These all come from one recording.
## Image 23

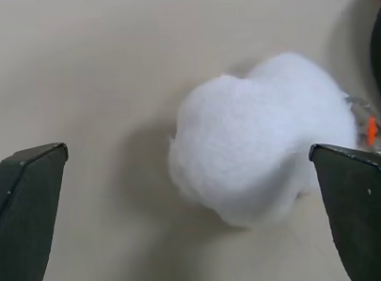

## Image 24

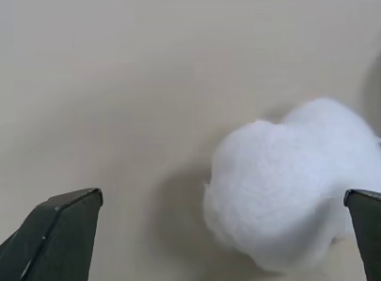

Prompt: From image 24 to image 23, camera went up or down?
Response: down

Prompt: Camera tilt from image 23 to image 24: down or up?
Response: up

